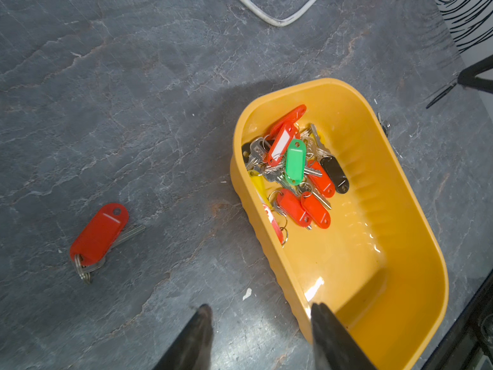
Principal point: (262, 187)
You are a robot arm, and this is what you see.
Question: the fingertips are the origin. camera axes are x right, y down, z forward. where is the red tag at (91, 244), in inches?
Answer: (-5.2, -0.5, 2.7)

